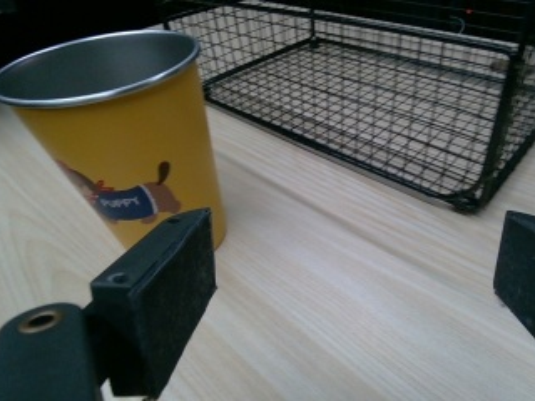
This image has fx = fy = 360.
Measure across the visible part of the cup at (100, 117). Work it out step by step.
Real size ≈ 10.8 cm
Opposite edges: (88, 39), (121, 243)
Apparent size = √((121 - 88)² + (243 - 39)²) = 207 px
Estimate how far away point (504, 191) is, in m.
0.248
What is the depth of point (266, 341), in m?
0.176
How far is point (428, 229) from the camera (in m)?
0.225
